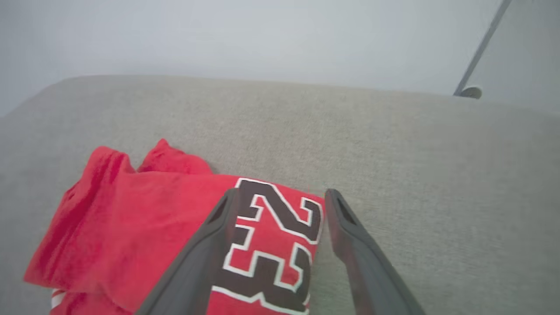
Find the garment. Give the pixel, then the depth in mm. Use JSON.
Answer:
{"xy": [145, 245], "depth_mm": 150}

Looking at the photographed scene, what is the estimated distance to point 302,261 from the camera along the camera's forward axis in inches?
5.77

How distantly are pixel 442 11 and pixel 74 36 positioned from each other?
0.941 metres

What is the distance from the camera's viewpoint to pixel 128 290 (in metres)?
0.141

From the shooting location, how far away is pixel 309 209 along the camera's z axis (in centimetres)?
18.0

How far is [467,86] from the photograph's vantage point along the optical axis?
17.00 inches

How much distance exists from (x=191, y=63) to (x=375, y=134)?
0.528 m

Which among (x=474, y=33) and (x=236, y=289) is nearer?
(x=236, y=289)

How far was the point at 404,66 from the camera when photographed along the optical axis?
43.8cm

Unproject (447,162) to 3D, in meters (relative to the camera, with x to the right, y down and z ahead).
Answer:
(0.182, 0.005, 0.227)

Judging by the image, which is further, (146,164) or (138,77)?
(138,77)

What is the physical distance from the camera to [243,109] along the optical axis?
0.324 m

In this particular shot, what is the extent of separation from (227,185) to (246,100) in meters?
0.193

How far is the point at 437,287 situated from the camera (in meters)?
0.158

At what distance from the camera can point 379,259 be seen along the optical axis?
0.071 meters

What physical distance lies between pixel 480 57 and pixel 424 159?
1.092ft

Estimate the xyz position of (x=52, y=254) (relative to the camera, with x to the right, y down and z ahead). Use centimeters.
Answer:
(-18.3, 7.8, 16.5)

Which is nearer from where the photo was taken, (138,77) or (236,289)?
(236,289)
